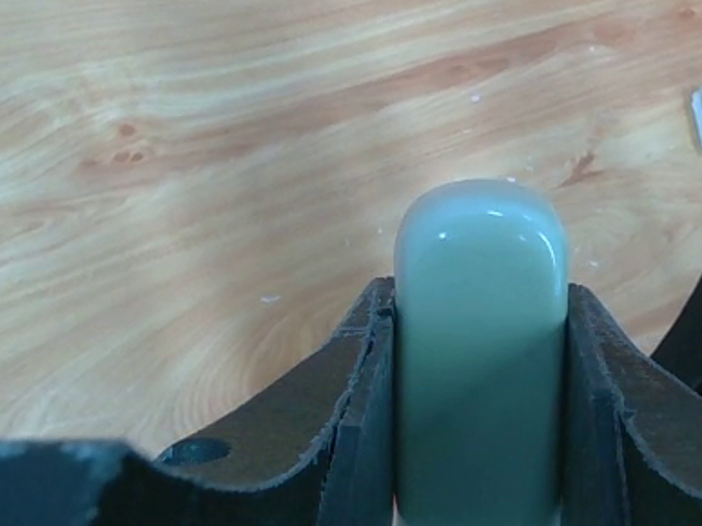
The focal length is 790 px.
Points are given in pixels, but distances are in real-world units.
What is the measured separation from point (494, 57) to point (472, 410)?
10.36 inches

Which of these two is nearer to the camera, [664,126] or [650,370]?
[650,370]

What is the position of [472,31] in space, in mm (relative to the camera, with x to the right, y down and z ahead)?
(56, -107, 353)

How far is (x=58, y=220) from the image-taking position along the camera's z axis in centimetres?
31.1

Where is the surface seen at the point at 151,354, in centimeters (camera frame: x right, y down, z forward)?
(-7.1, 3.3, 30.9)

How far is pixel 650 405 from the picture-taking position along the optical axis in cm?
8.7

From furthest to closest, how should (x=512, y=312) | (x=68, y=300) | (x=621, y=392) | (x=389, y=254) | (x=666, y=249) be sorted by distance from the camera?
(x=666, y=249)
(x=389, y=254)
(x=68, y=300)
(x=512, y=312)
(x=621, y=392)

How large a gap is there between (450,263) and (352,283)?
0.685 feet

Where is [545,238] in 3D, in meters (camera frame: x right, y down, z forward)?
(0.029, -0.004, 0.115)

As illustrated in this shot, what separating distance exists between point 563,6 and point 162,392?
24.8cm

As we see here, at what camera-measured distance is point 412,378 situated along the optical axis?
12.4cm

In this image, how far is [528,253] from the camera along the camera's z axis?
11.5 centimetres

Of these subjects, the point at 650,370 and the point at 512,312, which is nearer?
the point at 650,370

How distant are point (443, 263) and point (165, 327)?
8.30 inches

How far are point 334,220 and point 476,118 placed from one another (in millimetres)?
80

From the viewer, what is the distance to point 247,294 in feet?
1.04

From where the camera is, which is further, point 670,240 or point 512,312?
point 670,240

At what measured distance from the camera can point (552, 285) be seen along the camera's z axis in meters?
0.12

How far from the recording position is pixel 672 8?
0.38m

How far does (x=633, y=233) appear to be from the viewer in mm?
352

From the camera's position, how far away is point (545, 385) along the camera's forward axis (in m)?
0.12

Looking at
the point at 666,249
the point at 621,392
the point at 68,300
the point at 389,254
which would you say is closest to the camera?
the point at 621,392
